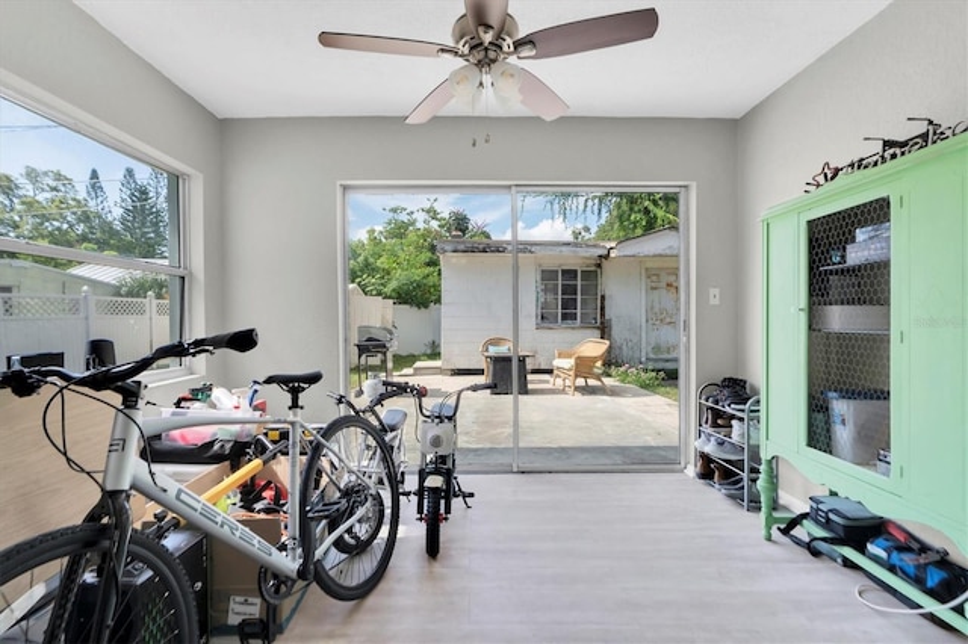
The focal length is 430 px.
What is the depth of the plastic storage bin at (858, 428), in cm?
183.2
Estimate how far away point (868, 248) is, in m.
1.780
